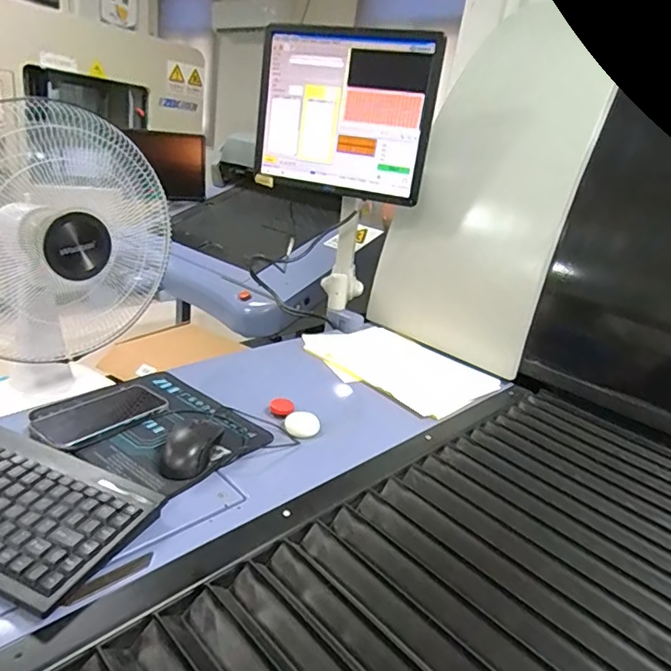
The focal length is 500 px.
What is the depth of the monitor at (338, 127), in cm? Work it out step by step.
Endpoints: (257, 115), (434, 115)
True size: about 35.8 cm
Size in the image = 434 - 257 = 177 px
Depth = focal length * true size / size in the image = 500 * 35.8 / 177 = 101.1 cm
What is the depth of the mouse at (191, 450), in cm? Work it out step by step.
Endpoints: (204, 419), (173, 480)
True size: about 8.4 cm
Size in the image = sqrt((204 - 173)^2 + (480 - 419)^2) = 68 px
Depth = focal length * true size / size in the image = 500 * 8.4 / 68 = 61.8 cm
